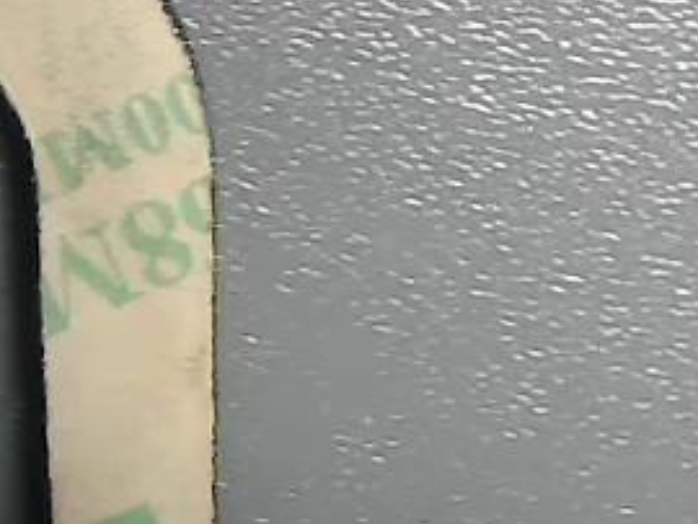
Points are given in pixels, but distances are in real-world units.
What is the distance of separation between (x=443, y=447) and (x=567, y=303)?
0.013 metres

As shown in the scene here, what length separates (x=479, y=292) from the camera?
117 mm

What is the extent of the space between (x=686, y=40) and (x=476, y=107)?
15 mm

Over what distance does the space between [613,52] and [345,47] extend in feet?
0.057

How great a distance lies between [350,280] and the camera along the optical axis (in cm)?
11.5

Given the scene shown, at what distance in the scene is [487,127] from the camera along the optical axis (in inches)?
4.45

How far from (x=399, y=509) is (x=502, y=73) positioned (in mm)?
31

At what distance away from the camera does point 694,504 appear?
12.4 centimetres

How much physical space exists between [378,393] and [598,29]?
0.093ft

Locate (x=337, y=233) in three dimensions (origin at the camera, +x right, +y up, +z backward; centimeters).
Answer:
(-0.1, 0.2, -11.4)

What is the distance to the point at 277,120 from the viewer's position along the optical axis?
11.1 cm

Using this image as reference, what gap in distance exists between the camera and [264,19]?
0.357ft

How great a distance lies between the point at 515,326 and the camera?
118 mm

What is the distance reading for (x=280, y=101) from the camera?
0.363 ft

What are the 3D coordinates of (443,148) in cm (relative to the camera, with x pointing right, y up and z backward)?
(0.6, 0.7, -11.3)

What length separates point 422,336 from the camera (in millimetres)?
117

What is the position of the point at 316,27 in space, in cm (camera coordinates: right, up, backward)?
(-0.2, 1.5, -10.9)
